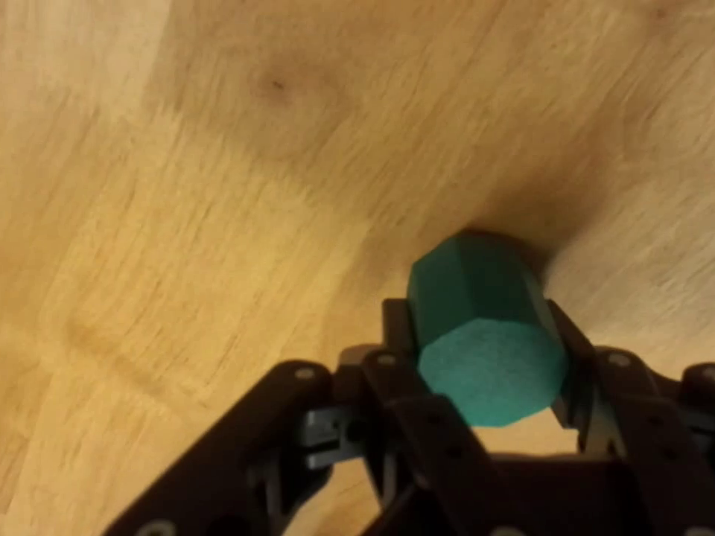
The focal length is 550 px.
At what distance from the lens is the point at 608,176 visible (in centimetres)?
14.4

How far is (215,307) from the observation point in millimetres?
199

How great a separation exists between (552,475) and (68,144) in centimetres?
16.4

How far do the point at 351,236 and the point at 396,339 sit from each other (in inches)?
1.72

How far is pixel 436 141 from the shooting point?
0.483 feet

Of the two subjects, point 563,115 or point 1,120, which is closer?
point 563,115

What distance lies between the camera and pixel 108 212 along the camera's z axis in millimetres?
183

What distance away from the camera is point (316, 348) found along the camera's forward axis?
20.0 cm

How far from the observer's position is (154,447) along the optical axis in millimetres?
256

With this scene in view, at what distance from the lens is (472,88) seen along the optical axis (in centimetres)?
13.8

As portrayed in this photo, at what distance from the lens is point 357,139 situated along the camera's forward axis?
15.1 centimetres

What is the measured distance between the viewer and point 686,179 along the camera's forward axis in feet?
0.458

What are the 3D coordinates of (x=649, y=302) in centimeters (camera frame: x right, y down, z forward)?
(8.8, 1.0, 16.3)

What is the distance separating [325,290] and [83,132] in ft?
0.291

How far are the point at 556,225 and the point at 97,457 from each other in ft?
0.793

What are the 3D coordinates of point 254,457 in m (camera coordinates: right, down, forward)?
(-0.018, 0.032, 0.094)

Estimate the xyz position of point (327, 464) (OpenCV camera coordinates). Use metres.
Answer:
(-0.007, 0.043, 0.120)

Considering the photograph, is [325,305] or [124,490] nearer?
[325,305]

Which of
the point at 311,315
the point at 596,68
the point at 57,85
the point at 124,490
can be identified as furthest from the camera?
the point at 124,490

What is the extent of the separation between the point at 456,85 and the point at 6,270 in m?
0.179

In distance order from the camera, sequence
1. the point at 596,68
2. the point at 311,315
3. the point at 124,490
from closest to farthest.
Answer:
the point at 596,68, the point at 311,315, the point at 124,490

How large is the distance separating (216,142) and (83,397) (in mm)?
149

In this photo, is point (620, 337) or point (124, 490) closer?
point (620, 337)
